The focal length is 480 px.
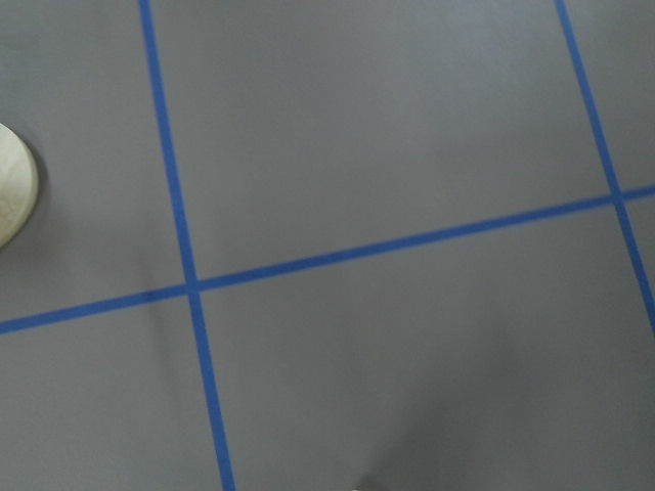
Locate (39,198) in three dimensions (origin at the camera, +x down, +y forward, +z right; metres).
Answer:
(-0.042, 0.407, -0.247)

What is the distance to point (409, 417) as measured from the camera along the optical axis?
0.405m

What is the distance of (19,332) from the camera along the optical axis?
1.282ft

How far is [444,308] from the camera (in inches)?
16.57

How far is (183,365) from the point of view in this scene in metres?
0.397

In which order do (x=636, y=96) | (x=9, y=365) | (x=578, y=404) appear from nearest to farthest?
(x=9, y=365)
(x=578, y=404)
(x=636, y=96)

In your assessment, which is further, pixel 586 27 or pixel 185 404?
pixel 586 27

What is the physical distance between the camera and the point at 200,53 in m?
0.436

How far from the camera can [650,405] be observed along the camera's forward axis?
42.3 cm

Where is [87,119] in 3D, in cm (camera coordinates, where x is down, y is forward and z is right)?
(-11.4, 42.0, -21.2)

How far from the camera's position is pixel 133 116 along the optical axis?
0.423m

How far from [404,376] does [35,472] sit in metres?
0.309

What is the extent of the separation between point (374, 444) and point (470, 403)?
0.296 feet

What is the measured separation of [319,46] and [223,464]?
0.379m

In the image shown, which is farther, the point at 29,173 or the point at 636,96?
the point at 636,96

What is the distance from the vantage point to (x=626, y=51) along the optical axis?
47.2 cm

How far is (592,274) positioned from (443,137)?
185 mm

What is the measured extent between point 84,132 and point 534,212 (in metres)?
0.411

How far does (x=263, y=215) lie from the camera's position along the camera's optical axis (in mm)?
420

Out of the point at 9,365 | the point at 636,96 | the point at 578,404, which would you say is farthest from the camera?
the point at 636,96

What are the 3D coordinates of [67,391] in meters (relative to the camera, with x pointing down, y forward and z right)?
(0.117, 0.387, -0.213)

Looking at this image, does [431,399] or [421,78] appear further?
[421,78]

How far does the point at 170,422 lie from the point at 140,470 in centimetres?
4.2
